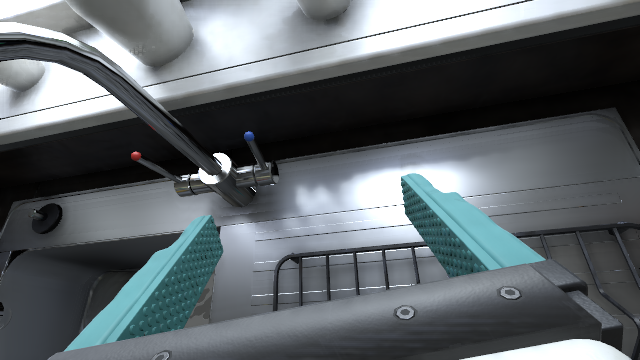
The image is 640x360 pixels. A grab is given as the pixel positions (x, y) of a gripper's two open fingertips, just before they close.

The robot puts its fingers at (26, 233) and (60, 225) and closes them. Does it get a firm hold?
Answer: No

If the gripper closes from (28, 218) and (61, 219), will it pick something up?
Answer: Yes

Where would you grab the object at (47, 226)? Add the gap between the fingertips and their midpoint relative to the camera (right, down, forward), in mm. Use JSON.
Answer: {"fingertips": [[32, 238], [58, 198]], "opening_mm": 71, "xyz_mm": [-448, 62, 533]}

